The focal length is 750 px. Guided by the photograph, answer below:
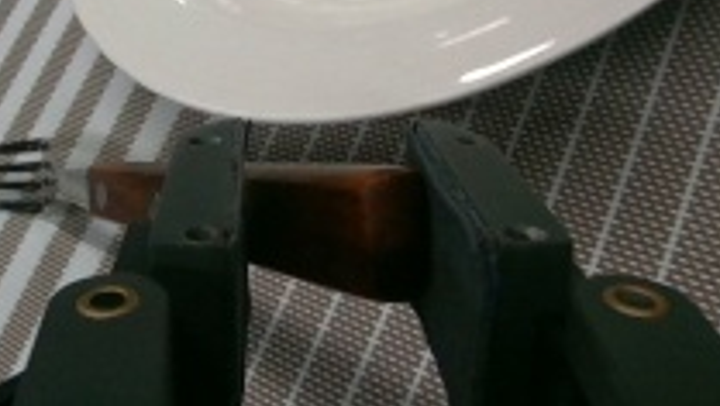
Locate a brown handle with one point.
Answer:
[322,218]

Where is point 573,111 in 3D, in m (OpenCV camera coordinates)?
(0.049, -0.022, 0.182)

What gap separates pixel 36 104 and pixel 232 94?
112 millimetres

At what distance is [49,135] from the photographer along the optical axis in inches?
9.40

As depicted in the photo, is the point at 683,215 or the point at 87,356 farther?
the point at 683,215

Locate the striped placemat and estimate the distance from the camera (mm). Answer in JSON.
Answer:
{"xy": [707, 190], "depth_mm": 166}

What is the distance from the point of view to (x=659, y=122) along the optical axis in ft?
0.573

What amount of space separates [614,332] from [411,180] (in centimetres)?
2.9

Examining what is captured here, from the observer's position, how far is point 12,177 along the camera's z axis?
23.5 cm

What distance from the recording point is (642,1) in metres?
0.145

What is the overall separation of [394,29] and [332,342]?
7.5 cm

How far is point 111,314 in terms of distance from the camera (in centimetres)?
6.7

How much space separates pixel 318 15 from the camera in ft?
0.671

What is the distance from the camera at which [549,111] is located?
7.24 inches

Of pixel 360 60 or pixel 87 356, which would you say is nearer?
pixel 87 356

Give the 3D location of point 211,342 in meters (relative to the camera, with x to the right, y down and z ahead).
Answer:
(-0.015, 0.014, 0.076)

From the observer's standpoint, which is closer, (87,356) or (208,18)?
(87,356)

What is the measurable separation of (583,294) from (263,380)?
121 mm

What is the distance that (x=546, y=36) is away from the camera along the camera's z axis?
15.1 centimetres
